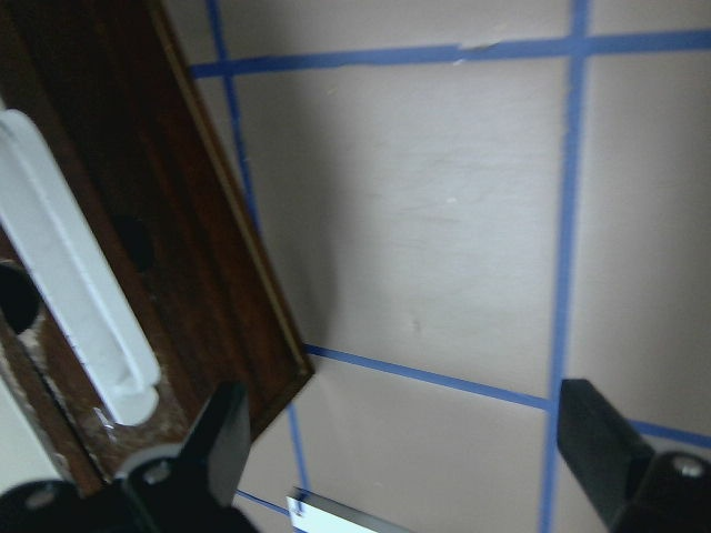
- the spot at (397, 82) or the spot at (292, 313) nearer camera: The spot at (397, 82).
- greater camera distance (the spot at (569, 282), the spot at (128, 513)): The spot at (569, 282).
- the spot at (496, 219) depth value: 0.327 meters.
